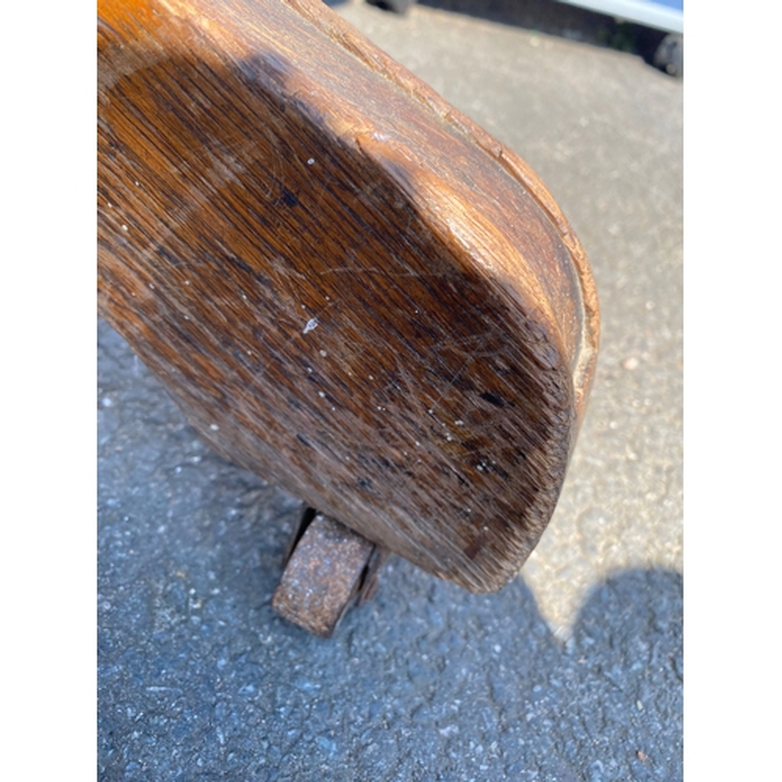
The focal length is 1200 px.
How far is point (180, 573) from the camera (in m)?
0.39
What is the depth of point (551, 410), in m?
0.29
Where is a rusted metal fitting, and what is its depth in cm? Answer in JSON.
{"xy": [326, 574], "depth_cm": 35.9}
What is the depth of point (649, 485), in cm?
45.4
